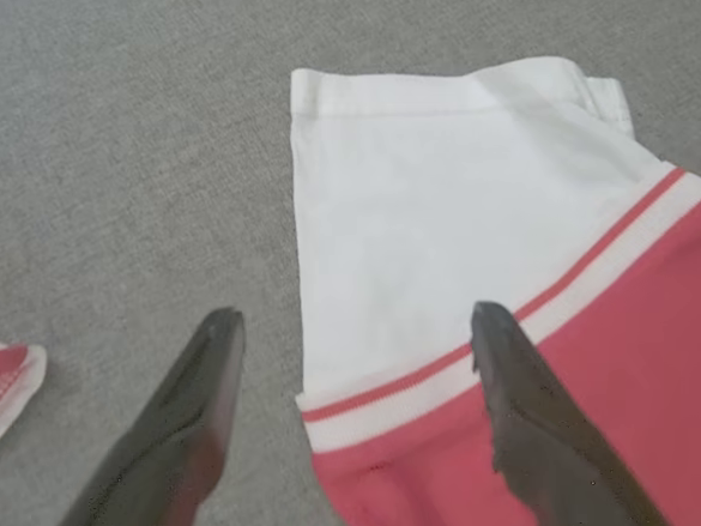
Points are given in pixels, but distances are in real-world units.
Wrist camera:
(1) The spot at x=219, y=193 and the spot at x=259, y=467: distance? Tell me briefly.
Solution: Approximately 0.092 m.
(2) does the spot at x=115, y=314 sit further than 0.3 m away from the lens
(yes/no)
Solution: no
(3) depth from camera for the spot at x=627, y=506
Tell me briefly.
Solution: Roughly 0.062 m.
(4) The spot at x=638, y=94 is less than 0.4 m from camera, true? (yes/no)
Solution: yes
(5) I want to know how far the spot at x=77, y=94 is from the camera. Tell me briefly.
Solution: 0.216 m or so.
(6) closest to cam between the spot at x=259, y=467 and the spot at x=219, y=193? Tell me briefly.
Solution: The spot at x=259, y=467.
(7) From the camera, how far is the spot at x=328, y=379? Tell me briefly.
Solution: The spot at x=328, y=379 sits about 0.181 m away.
